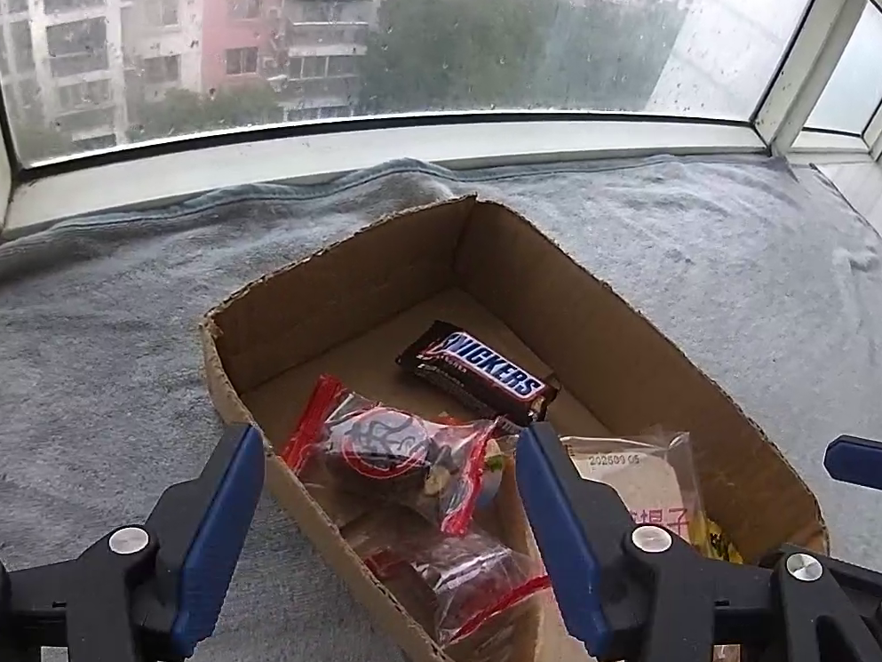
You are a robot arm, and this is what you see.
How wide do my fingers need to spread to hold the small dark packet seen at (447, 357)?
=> approximately 2.9cm
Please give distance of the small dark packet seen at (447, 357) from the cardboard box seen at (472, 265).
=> approximately 7.2cm
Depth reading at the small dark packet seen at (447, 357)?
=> approximately 25.2cm
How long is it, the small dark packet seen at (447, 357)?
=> approximately 7.2cm
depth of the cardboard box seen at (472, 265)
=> approximately 30.5cm
